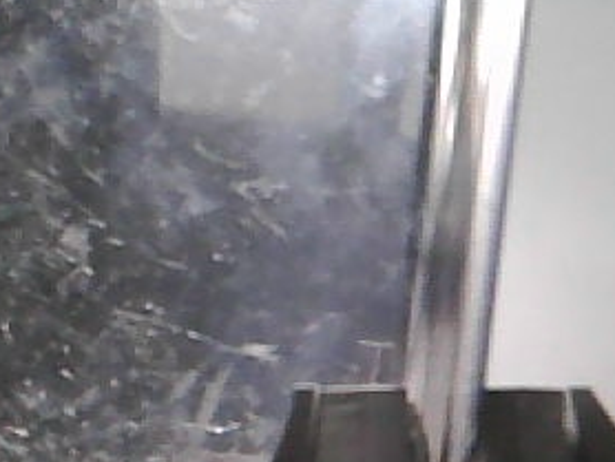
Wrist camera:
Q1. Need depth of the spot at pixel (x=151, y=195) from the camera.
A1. around 176 millimetres

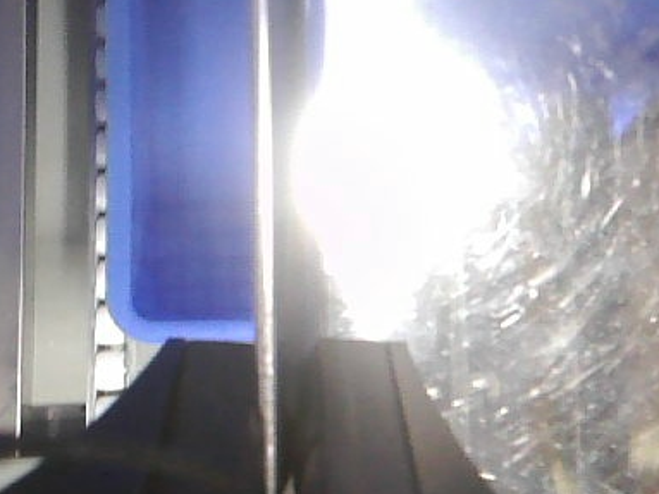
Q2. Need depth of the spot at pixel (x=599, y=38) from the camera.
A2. around 160 millimetres

